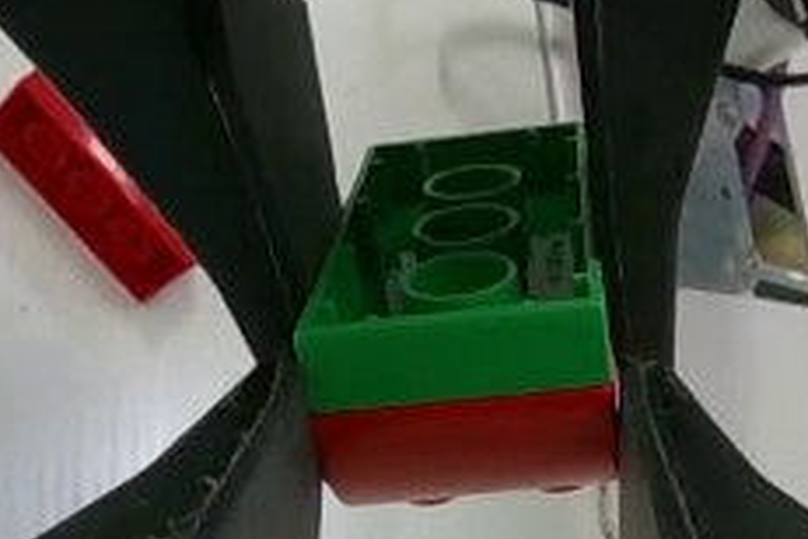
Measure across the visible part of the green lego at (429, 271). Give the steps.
Real size ~ 3.1 cm
Endpoints: (320, 284), (591, 254)
Size in pixels = sqrt((591 - 320)**2 + (284 - 254)**2) = 273 px
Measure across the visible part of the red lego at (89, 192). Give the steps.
Real size ~ 6.3 cm
Endpoints: (7, 99), (169, 283)
Size in pixels = sqrt((169 - 7)**2 + (283 - 99)**2) = 245 px
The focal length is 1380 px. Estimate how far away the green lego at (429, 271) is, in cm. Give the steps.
Depth = focal length * real size / size in pixels = 1380 * 3.1 / 273 = 15.7 cm
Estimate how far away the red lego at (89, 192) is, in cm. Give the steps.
Depth = focal length * real size / size in pixels = 1380 * 6.3 / 245 = 35.5 cm
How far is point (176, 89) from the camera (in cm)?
13.1
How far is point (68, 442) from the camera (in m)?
0.34
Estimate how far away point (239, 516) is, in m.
0.10
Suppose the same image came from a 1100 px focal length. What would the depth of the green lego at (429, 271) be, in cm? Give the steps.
Depth = focal length * real size / size in pixels = 1100 * 3.1 / 273 = 12.5 cm
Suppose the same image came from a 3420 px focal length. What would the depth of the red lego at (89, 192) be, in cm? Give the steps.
Depth = focal length * real size / size in pixels = 3420 * 6.3 / 245 = 87.9 cm
